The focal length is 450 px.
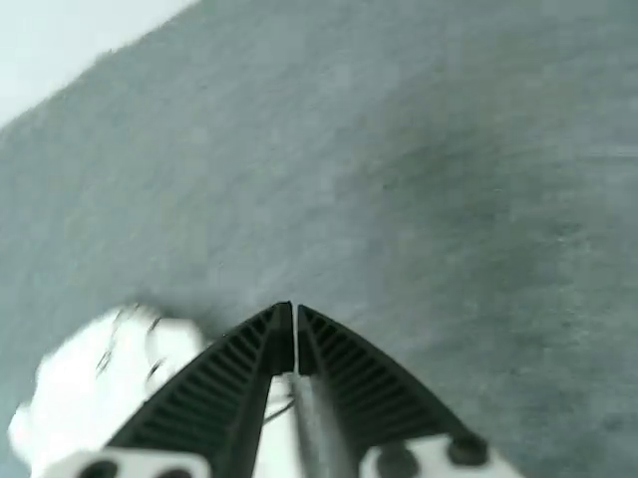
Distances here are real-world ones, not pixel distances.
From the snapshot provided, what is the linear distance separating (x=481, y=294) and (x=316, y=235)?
0.387 feet

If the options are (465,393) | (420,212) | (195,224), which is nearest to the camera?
(465,393)

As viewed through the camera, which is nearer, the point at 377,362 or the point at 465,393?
the point at 377,362

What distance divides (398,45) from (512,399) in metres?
0.257

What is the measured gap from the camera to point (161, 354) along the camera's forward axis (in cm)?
31.2

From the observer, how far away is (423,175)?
313 mm

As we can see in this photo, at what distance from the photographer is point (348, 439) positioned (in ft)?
0.270

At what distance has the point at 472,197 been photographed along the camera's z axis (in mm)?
303

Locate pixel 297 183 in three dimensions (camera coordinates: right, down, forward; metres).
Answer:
(-0.015, -0.042, 0.335)

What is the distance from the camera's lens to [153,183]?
1.199 feet

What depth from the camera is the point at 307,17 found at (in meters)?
0.360

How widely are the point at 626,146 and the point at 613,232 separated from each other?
0.057m

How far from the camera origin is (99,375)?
0.323m

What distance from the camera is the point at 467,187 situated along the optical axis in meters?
0.304

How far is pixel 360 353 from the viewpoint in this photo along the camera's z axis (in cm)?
10.9

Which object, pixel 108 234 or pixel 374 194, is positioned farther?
pixel 108 234

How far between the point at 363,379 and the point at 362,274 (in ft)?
0.698

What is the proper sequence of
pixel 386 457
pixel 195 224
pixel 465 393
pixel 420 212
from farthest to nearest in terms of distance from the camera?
1. pixel 195 224
2. pixel 420 212
3. pixel 465 393
4. pixel 386 457

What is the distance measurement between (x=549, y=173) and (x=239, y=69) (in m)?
0.245

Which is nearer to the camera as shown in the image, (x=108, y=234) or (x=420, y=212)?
(x=420, y=212)

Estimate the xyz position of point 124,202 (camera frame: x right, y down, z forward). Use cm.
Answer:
(-15.8, -3.0, 36.9)

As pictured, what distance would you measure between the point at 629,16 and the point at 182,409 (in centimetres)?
36.6

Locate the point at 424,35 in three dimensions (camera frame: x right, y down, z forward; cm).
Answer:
(7.9, -15.1, 33.3)
